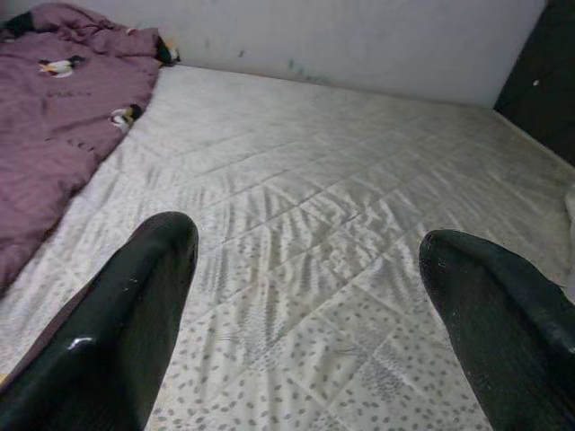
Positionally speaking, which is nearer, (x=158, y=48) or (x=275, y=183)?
(x=275, y=183)

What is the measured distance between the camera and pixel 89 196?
2.096 ft

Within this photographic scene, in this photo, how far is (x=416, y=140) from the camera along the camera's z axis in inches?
42.39

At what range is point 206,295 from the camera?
0.509 m

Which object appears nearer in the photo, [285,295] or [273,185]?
[285,295]

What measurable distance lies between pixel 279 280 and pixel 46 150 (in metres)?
0.504

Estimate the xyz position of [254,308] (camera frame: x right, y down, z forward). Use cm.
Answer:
(-4.8, 12.8, 50.4)

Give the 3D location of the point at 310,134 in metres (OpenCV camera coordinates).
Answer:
(0.056, -0.219, 0.984)

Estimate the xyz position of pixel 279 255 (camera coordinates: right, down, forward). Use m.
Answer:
(-0.016, 0.065, 0.596)

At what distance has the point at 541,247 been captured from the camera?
74.3 centimetres

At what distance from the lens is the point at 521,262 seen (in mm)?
73

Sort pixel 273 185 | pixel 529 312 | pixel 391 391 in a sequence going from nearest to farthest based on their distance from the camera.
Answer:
pixel 529 312 < pixel 391 391 < pixel 273 185

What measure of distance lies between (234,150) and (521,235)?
2.129 ft

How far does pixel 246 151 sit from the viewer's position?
0.850 m

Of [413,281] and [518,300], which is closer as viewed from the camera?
[518,300]

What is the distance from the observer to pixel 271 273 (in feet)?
1.844

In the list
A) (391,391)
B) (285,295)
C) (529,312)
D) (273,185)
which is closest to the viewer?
(529,312)

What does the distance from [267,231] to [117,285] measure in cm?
57.2

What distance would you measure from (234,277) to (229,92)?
0.752 metres

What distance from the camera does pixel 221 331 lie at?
1.537ft

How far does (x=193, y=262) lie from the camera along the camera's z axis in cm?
10.1

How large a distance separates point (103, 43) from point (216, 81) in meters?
0.347
